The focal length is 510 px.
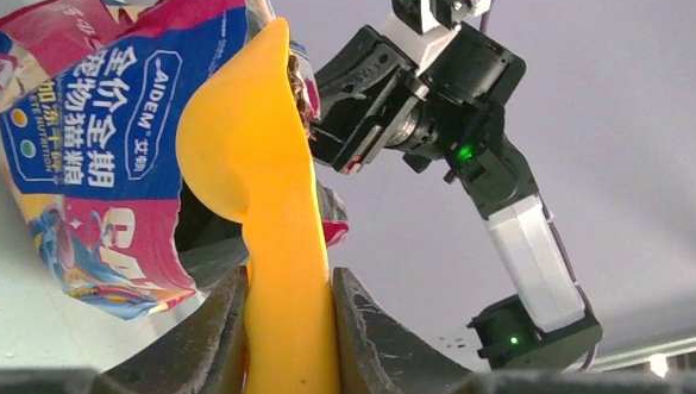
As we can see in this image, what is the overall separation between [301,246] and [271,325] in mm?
25

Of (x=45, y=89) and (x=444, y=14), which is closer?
(x=45, y=89)

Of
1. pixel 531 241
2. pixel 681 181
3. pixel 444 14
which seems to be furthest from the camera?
pixel 681 181

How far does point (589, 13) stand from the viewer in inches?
32.76

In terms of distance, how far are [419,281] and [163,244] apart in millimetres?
747

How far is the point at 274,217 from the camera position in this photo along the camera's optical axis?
142 millimetres

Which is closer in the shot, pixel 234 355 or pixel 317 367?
pixel 234 355

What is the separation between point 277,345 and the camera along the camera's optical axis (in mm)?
114

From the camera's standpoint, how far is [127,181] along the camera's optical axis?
0.259 metres

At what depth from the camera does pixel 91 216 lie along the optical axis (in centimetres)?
27.0

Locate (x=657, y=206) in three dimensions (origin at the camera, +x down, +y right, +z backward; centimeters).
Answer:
(1.7, 52.9, -92.3)

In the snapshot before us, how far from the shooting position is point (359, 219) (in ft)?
3.026

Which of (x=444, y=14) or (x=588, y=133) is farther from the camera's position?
(x=588, y=133)

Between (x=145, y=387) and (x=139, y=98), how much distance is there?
21.8cm

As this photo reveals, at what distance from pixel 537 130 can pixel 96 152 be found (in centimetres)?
76.6

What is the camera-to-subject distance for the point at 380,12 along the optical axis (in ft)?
2.712

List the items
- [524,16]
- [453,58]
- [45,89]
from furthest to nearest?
[524,16] → [453,58] → [45,89]

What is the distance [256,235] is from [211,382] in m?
0.074

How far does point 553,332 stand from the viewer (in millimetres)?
577

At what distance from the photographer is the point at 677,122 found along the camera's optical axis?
0.883m

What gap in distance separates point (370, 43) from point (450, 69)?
88 mm

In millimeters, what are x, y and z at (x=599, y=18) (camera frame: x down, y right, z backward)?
(-277, 387, -835)

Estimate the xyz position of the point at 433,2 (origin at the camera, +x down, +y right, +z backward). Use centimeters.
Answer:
(-13.9, 6.0, -37.7)
